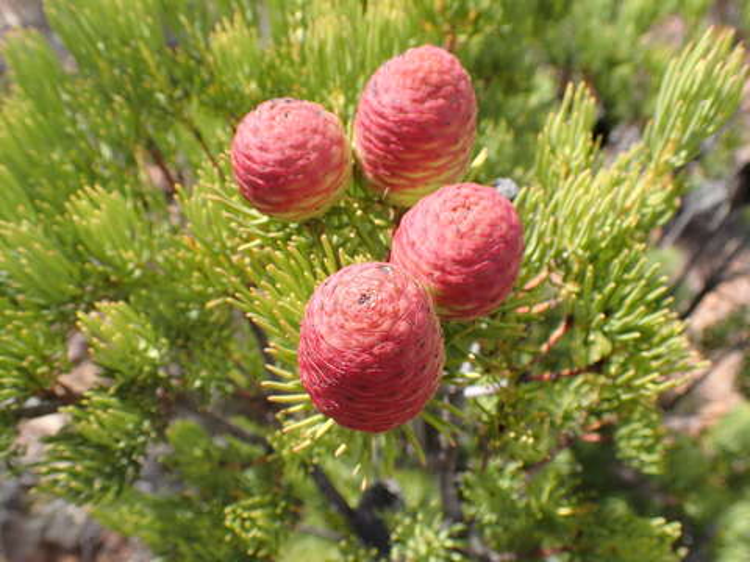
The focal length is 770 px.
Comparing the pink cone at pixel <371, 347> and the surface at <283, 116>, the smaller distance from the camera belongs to the pink cone at pixel <371, 347>.
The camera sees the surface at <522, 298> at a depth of 182 millimeters.
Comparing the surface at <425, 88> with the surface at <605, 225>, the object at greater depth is the surface at <605, 225>.
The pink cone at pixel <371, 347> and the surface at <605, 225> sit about 80 millimeters from each other.
